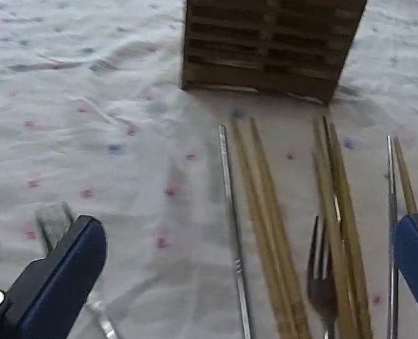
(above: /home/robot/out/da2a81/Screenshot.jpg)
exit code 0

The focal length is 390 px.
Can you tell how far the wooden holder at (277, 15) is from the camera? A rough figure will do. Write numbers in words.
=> twenty-nine centimetres
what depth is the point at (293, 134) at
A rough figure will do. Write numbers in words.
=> thirty-one centimetres
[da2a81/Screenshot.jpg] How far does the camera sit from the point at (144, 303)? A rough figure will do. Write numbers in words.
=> twenty-one centimetres
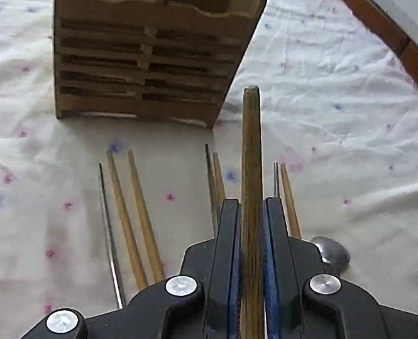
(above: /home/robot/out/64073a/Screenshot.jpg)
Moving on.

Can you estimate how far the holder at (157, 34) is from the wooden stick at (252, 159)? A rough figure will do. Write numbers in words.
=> sixteen centimetres
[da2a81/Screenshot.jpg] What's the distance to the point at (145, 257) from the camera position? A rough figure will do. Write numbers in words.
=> twenty-three centimetres
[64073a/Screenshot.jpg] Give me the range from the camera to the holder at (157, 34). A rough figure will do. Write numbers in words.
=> twenty-six centimetres
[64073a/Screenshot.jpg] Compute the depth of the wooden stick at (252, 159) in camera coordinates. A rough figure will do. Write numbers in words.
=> fourteen centimetres
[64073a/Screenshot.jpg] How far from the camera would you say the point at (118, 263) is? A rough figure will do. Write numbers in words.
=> twenty-five centimetres
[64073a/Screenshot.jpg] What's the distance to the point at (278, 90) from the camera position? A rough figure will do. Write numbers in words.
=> forty centimetres
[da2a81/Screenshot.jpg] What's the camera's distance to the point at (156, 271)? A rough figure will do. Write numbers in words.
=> twenty-two centimetres
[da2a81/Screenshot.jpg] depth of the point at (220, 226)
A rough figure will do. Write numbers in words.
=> twenty-five centimetres
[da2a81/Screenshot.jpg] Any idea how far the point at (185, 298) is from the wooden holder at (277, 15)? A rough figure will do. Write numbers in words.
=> twenty-two centimetres
